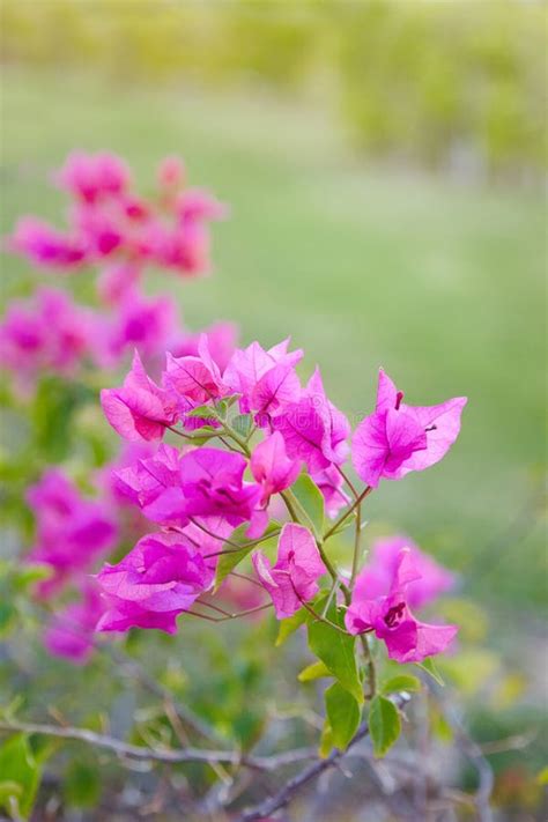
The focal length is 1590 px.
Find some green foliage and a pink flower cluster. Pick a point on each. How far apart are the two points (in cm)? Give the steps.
Green foliage: pixel (335, 650), depth ~ 57.8 cm
Pink flower cluster: pixel (257, 482), depth ~ 55.1 cm
Offset across the image ~ 6.8 cm
Depth offset = 57.8 - 55.1 = 2.7 cm
Distance = sqrt(offset across the image**2 + depth offset**2) = sqrt(6.8**2 + 2.7**2) = 7.3 cm
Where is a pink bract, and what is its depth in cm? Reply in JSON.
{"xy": [153, 584], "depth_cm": 56.2}
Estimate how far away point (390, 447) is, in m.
0.574
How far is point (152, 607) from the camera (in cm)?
56.2
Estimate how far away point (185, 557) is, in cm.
56.6
